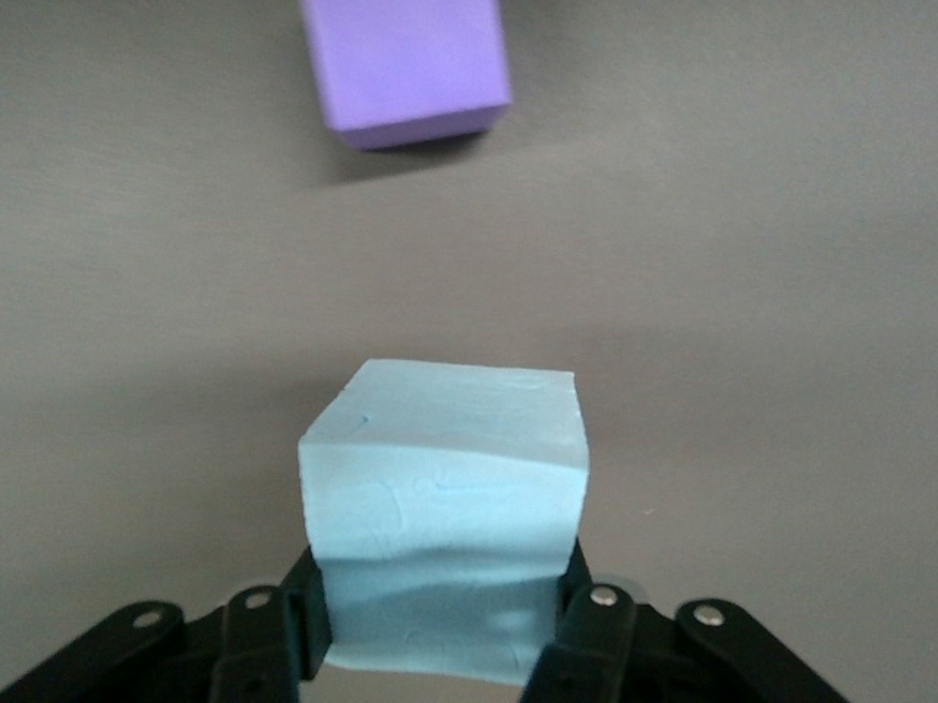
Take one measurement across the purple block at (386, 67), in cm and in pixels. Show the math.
Physical size ~ 6.3 cm
Opposite edges: (319, 77), (503, 50)
Apparent size = sqrt((503 - 319)**2 + (77 - 50)**2) = 186 px
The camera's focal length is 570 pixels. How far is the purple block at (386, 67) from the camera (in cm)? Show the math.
Distance from the camera = focal length * physical size / apparent size = 570 * 6.3 / 186 = 19.3 cm
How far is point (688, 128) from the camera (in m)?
0.260
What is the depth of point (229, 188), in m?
0.251
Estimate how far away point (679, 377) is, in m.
0.286
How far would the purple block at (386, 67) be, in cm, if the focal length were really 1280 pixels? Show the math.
Distance from the camera = focal length * physical size / apparent size = 1280 * 6.3 / 186 = 43.4 cm
